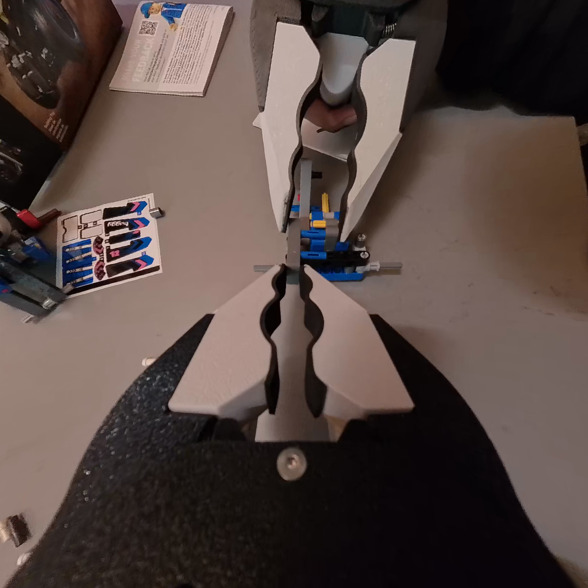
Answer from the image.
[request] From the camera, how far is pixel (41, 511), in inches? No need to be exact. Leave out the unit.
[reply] 6
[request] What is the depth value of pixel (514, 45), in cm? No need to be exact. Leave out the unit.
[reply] 19
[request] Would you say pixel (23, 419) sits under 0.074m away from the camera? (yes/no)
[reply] No
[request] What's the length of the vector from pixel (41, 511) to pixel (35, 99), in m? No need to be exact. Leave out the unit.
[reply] 0.31
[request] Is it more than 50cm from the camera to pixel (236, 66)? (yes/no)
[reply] No
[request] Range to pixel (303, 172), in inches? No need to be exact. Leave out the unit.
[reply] 7
